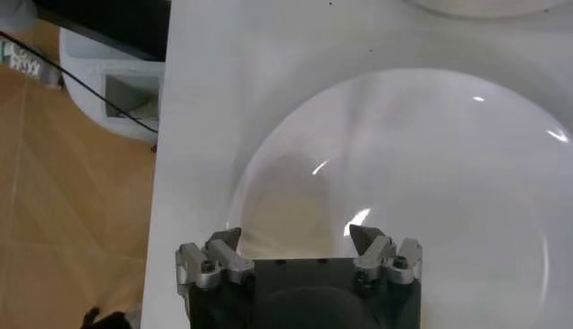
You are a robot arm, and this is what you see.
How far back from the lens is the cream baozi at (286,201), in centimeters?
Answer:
approx. 26.6 cm
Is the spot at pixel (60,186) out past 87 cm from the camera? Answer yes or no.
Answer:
yes
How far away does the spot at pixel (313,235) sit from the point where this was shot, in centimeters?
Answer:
approx. 27.0 cm
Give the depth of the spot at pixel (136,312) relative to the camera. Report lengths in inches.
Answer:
approx. 42.3 in
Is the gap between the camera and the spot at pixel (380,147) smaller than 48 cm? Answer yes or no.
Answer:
yes
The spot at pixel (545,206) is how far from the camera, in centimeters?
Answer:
approx. 24.6 cm
